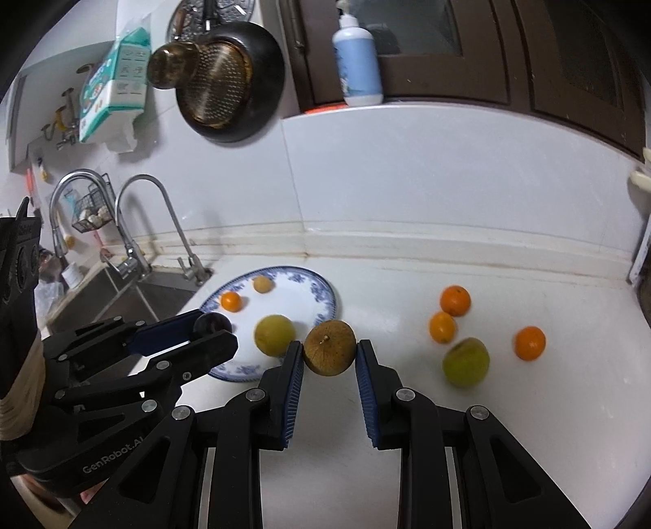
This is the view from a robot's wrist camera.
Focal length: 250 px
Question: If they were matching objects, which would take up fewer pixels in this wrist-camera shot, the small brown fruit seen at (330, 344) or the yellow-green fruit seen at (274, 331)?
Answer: the yellow-green fruit

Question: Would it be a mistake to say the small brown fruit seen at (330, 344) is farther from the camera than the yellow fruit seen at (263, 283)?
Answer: yes

